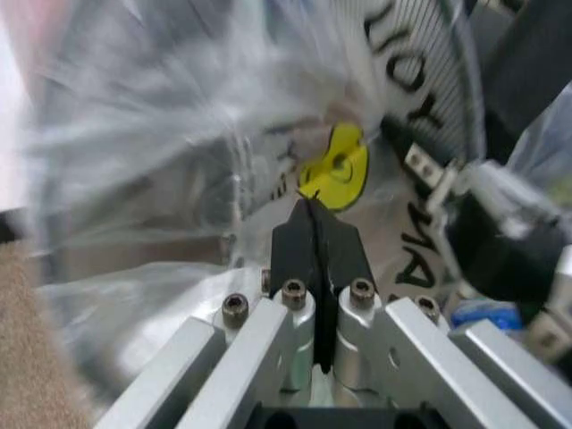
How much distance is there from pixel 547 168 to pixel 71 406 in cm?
90.0

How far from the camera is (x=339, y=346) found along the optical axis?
9.3cm

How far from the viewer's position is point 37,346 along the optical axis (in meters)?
0.400

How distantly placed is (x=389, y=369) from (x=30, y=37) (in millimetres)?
319

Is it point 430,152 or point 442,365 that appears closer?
point 442,365

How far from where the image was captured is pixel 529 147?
0.583 metres

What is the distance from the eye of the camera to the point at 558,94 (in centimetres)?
53.6

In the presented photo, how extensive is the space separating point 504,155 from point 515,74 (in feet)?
0.413

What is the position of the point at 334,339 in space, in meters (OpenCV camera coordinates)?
(0.017, 0.031, 0.097)

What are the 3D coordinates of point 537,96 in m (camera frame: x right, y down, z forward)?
(0.498, -0.175, 0.565)

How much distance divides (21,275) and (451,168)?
570 mm

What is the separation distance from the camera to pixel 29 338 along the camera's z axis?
40.2 centimetres

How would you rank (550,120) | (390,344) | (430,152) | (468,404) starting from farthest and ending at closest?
1. (550,120)
2. (430,152)
3. (390,344)
4. (468,404)

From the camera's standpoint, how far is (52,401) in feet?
1.244

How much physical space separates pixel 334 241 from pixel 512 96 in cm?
70.1

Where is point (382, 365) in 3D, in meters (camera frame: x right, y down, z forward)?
(0.028, 0.031, 0.081)

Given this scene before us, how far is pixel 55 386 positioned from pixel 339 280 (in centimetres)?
46.4

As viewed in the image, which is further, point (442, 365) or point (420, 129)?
point (420, 129)

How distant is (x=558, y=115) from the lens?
54.3 centimetres

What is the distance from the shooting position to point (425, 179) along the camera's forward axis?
20.2 centimetres

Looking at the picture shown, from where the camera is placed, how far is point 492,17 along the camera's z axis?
3.506 ft

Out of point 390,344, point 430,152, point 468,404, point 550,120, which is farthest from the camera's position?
point 550,120
